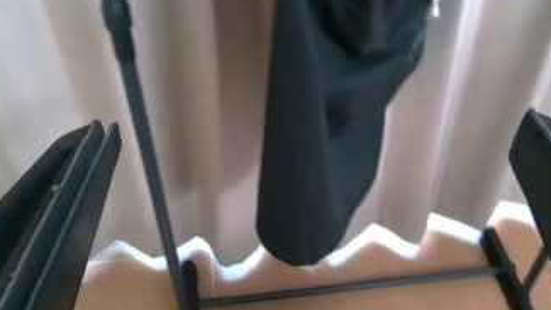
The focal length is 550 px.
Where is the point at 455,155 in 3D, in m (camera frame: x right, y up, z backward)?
(0.428, 0.001, -1.324)

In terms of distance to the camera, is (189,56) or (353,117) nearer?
(353,117)

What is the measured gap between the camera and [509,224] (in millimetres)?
1491

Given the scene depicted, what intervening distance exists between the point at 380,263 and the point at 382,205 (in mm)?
153

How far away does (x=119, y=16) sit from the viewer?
2.146ft

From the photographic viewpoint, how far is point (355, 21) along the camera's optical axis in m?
0.591

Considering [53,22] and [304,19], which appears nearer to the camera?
[304,19]

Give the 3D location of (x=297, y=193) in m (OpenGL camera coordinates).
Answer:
(0.024, -0.042, -0.611)

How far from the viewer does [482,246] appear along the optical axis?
144.4 cm

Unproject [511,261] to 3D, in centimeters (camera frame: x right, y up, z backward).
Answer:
(58.3, -26.4, -137.2)

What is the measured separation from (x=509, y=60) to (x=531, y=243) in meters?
0.574

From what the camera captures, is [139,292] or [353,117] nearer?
[353,117]

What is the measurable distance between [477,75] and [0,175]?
3.314 ft

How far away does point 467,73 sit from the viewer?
1.144 metres

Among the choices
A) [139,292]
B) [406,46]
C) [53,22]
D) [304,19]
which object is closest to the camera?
[304,19]

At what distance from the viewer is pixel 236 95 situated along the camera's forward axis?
1030 mm

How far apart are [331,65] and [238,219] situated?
74.2cm

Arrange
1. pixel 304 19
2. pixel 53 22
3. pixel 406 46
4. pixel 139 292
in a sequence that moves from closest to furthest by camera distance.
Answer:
1. pixel 304 19
2. pixel 406 46
3. pixel 53 22
4. pixel 139 292

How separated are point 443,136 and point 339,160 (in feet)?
1.746

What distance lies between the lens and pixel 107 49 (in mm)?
944

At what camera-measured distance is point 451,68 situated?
1.028 m

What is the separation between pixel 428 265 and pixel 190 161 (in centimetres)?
66.6

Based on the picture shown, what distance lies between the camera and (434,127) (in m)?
1.145
